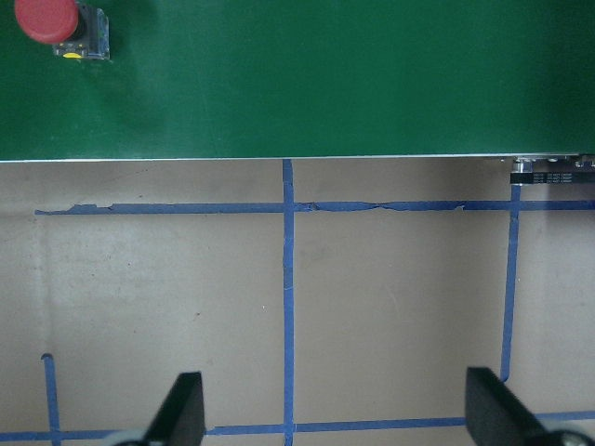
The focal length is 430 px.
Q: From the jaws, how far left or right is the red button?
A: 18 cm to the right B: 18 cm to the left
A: B: 18 cm to the left
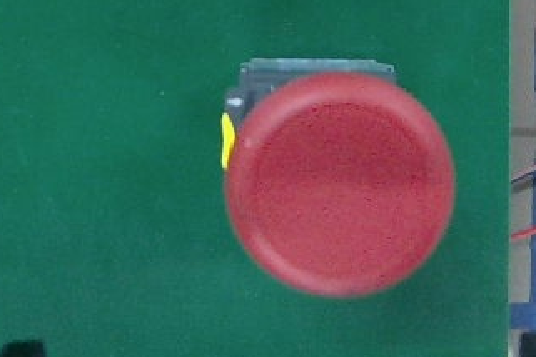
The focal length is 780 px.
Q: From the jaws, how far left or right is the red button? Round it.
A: 1 cm to the right
